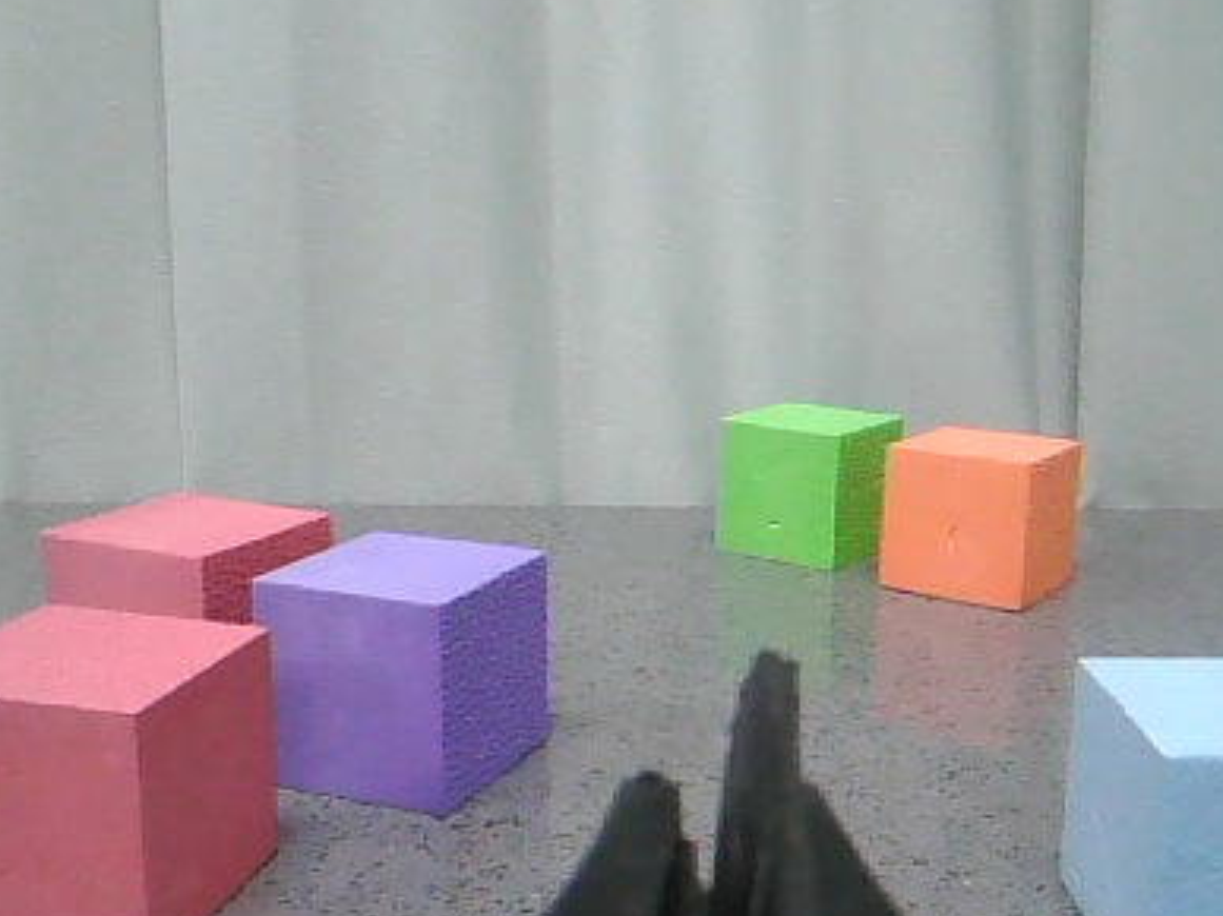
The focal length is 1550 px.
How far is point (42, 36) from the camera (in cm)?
70.4
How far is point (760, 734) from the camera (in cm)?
12.7
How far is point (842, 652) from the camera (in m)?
0.557
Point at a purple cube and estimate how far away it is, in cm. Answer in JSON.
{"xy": [412, 639], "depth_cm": 40.7}
